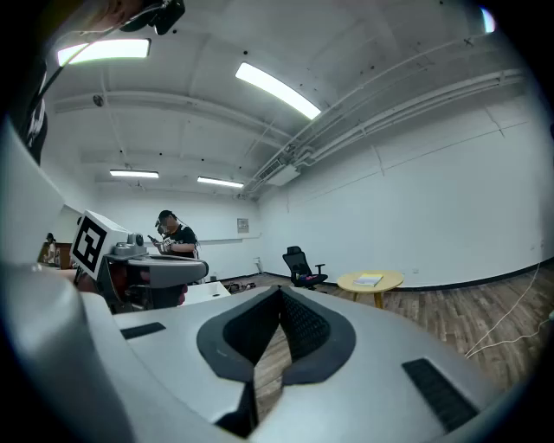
Q: Let me know the depth of the surface at [248, 193]. Use metres.
A: 4.56
Q: What is the distance between the camera and the surface at [383, 234] in metres?
A: 1.94
Q: Determine the distance from the surface at [371, 174] to the surface at [392, 266]. Use metres.
A: 1.69
Q: Camera-to-surface at [371, 174] range in metres?
A: 2.07
